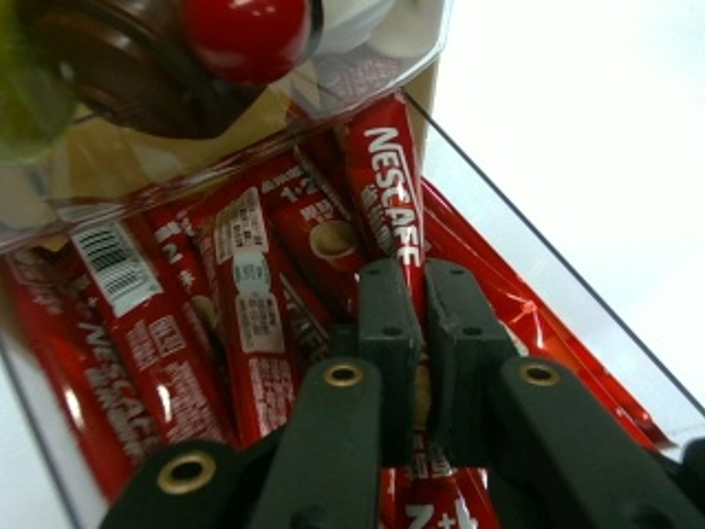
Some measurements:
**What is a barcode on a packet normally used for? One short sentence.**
It is scanned to identify the product, such as at a checkout.

**By what amount is the surface at column 549, row 34 deeper than the surface at column 212, row 214?**
0.182 m

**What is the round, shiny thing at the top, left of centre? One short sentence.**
It is a shiny red ball-like object.

**From this vantage point, how far off is the surface at column 386, row 347?**
0.077 m

**Depth to the coffee stick seen at column 391, row 188, please.**
0.111 m

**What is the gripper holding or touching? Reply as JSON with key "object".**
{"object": "red stick sachet"}

